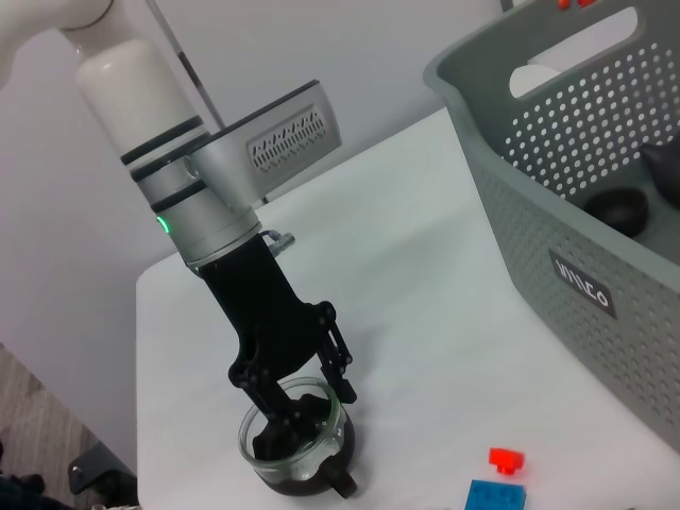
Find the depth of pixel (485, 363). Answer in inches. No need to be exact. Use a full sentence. In this image, the depth of pixel (485, 363) is roughly 18 in.
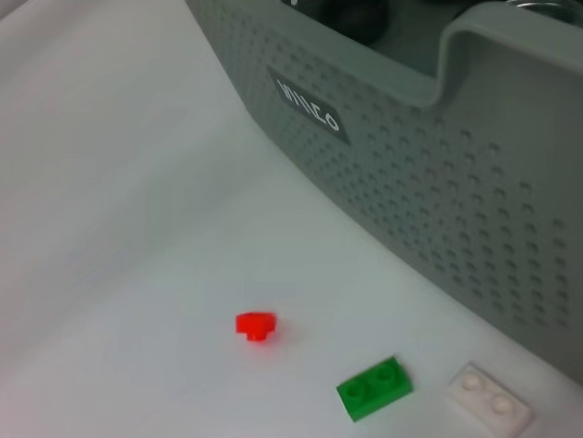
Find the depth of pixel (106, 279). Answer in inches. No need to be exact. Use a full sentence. In this image, the depth of pixel (106, 279) is roughly 16 in.
